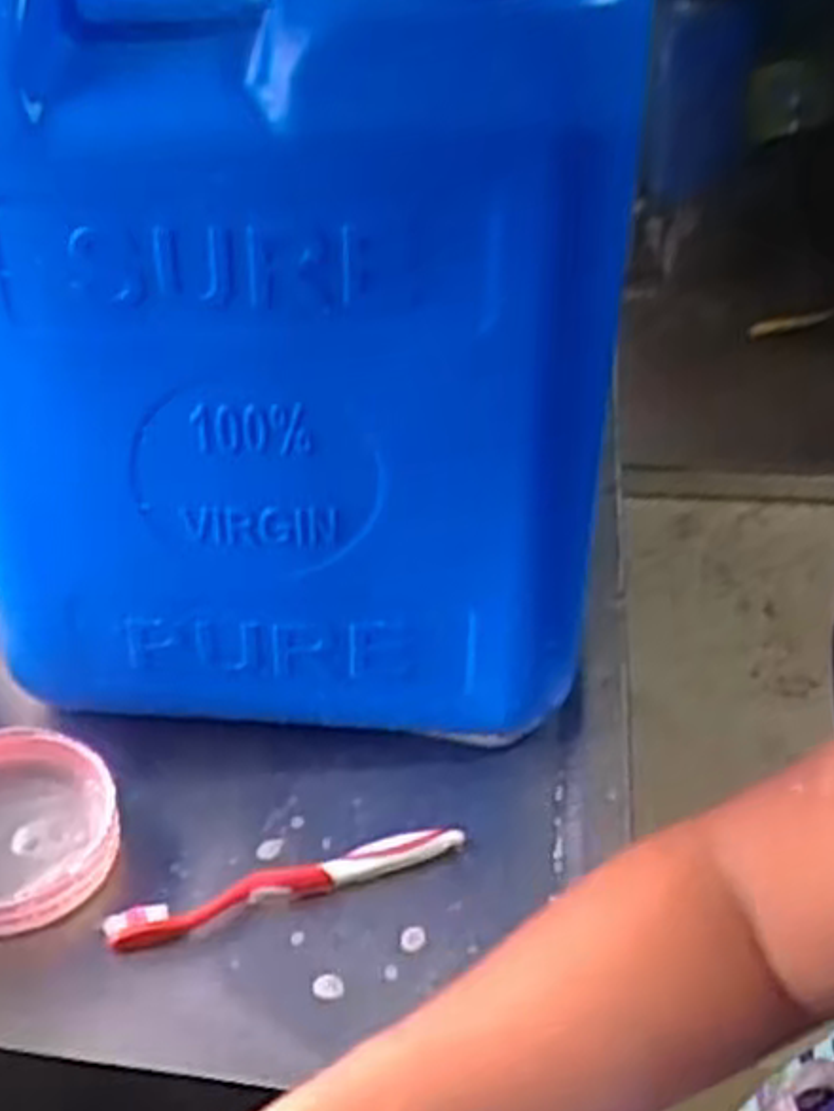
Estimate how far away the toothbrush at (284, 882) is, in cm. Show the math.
Edge pixels: (104, 940), (464, 832)
True size across the view ≈ 18.9 cm
Size in pixels = sqrt((464 - 104)^2 + (940 - 832)^2) = 376 px
Focal length ≈ 1350 px
Distance from the camera = focal length * true size / size in pixels = 1350 * 18.9 / 376 = 67.9 cm
